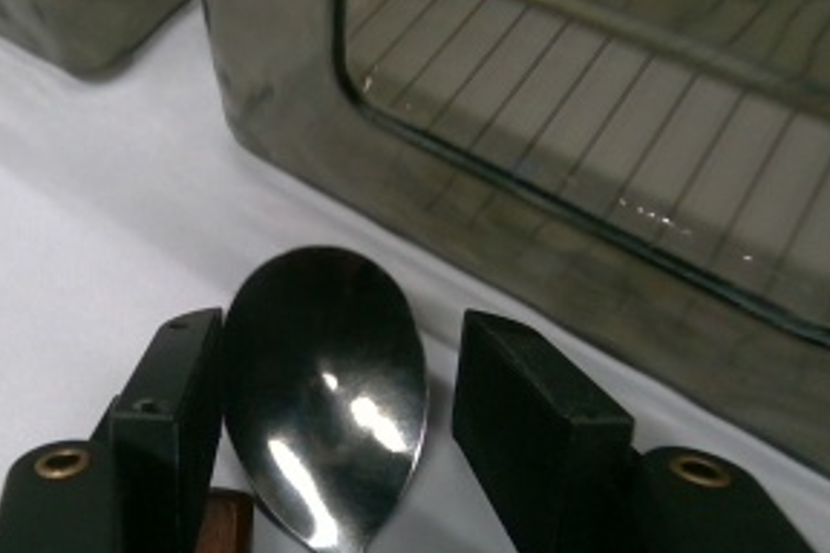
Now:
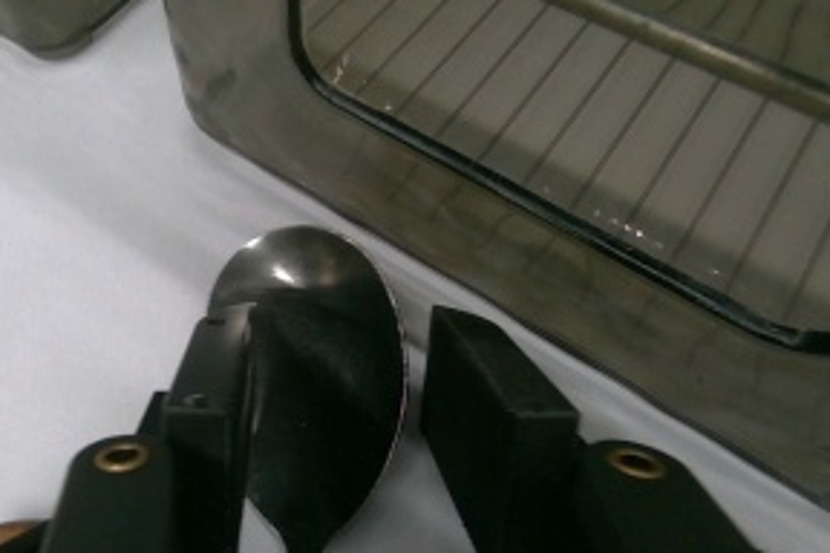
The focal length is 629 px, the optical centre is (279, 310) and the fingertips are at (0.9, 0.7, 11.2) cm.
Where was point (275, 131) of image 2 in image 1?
[314, 145]
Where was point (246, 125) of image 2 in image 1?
[285, 140]
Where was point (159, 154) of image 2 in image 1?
[202, 170]
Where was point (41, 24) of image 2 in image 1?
[84, 49]
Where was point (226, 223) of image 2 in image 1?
[269, 236]
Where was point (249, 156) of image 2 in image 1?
[289, 171]
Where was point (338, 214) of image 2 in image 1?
[378, 224]
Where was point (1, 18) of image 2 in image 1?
[45, 45]
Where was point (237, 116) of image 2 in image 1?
[276, 132]
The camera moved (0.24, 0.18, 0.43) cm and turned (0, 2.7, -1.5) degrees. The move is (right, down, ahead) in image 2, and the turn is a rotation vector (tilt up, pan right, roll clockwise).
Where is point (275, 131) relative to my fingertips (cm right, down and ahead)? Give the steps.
Same point in image 1: (314, 145)
Lens distortion: small
Corrected for the turn = (314, 145) rotated by (0, -2.7, 1.5) degrees = (289, 146)
Shift in y = 146 - 131 = 15 px
Pixels from centre = 146 - 310 = -164 px
Depth = (focal length * move down - pixels from centre * move ahead) / shift = (629 * 0.18 - (-164) * 0.43) / 15 = (113.22 - (-70.52)) / 15 = 183.74 / 15 = 12.2 cm
Right of the camera = (x - centre x) * depth / focal length = (275 - 279) * 12.2 / 629 = -0.1 cm
Down from the camera = (y - centre y) * depth / focal length = (131 - 310) * 12.2 / 629 = -3.5 cm
From the fingertips = (right, down, depth) - fingertips = (-0.1, -3.5, 12.2) - (0.9, 0.7, 11.2) = (-1.0, -4.2, 1.0) cm
Is that point where the fingertips would close? no
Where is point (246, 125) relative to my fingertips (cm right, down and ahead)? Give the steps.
Same point in image 1: (285, 140)
Lens distortion: small
Corrected for the turn = (285, 140) rotated by (0, -2.7, 1.5) degrees = (260, 140)
Shift in y = 140 - 125 = 15 px
Pixels from centre = 140 - 310 = -170 px
Depth = (focal length * move down - pixels from centre * move ahead) / shift = (629 * 0.18 - (-170) * 0.43) / 15 = (113.22 - (-73.1)) / 15 = 186.32 / 15 = 12.4 cm
Right of the camera = (x - centre x) * depth / focal length = (246 - 279) * 12.4 / 629 = -0.7 cm
Down from the camera = (y - centre y) * depth / focal length = (125 - 310) * 12.4 / 629 = -3.6 cm
From the fingertips = (right, down, depth) - fingertips = (-0.7, -3.6, 12.4) - (0.9, 0.7, 11.2) = (-1.6, -4.3, 1.2) cm
Is that point where the fingertips would close? no
